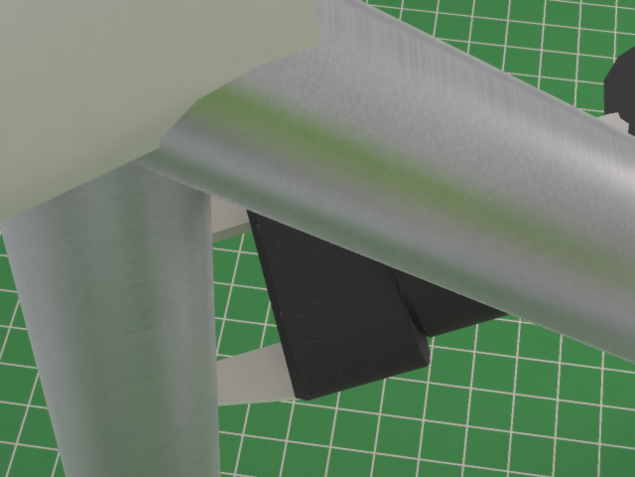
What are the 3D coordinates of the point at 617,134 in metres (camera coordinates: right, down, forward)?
(0.063, -0.022, 0.300)

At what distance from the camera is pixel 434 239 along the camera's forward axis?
0.277 m

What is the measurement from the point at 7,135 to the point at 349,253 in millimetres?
294

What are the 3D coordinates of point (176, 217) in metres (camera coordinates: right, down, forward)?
(-0.029, -0.004, 0.288)

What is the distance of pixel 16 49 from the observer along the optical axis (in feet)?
0.737

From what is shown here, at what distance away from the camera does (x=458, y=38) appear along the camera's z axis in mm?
1181

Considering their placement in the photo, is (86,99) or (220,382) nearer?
(86,99)

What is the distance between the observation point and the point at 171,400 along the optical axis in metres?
0.349

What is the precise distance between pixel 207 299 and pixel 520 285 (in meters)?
0.080

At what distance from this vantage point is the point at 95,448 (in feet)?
1.201

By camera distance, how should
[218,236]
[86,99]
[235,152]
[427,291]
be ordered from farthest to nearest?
[218,236], [427,291], [235,152], [86,99]

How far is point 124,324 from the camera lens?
0.310 m

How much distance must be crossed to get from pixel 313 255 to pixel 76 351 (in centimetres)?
20.4

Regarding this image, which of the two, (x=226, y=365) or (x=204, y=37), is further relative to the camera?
(x=226, y=365)

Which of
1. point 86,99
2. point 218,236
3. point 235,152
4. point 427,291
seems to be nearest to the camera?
point 86,99

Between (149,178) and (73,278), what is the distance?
37mm

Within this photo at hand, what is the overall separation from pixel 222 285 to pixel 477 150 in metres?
0.771

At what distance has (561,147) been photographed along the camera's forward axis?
0.282m

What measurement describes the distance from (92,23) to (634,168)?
12.2 cm

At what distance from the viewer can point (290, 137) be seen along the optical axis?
0.838ft

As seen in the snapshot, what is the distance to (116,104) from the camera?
237 millimetres

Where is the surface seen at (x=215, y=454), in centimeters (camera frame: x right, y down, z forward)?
(-2.9, 6.2, 40.8)
